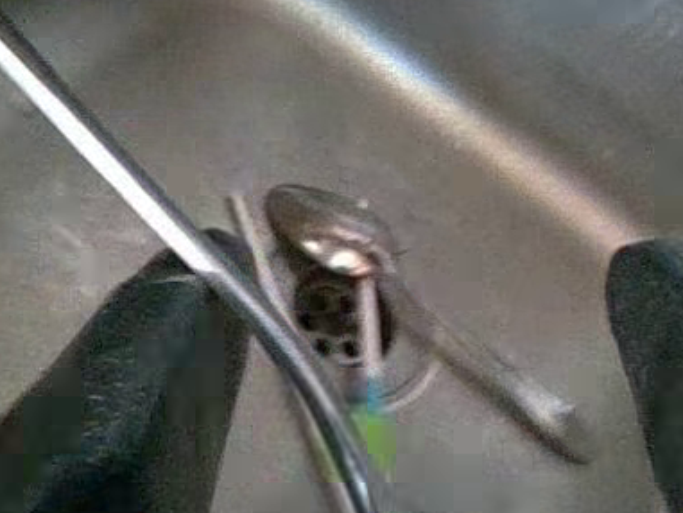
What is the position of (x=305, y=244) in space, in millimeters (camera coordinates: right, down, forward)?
(-16, -6, 317)

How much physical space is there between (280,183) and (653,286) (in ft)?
0.837

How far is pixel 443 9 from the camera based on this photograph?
1.148 ft

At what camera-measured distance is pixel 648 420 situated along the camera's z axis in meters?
0.090

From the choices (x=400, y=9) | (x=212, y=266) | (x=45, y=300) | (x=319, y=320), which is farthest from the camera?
(x=400, y=9)

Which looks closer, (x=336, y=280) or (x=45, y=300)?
(x=45, y=300)

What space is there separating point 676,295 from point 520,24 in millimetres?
284

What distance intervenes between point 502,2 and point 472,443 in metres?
0.205

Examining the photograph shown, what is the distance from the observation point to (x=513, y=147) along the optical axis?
1.246ft

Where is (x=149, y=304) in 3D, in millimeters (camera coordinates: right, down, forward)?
(-21, 5, 77)

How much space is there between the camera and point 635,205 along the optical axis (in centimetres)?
36.7

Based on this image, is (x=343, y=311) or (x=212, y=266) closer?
(x=212, y=266)

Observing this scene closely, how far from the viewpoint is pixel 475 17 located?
0.344 m

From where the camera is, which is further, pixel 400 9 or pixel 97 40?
pixel 400 9

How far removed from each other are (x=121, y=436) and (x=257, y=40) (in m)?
0.328

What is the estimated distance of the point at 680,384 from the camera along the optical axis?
0.080 m

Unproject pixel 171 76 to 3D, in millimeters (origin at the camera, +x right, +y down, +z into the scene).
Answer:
(-80, -85, 331)

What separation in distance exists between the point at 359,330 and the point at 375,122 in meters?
0.117

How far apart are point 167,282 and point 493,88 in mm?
315

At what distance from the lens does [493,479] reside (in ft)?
0.998

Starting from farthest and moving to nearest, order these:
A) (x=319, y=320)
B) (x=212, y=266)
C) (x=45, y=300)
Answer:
(x=319, y=320) > (x=45, y=300) > (x=212, y=266)

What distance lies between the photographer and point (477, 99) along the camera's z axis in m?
0.373

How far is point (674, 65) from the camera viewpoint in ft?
1.028
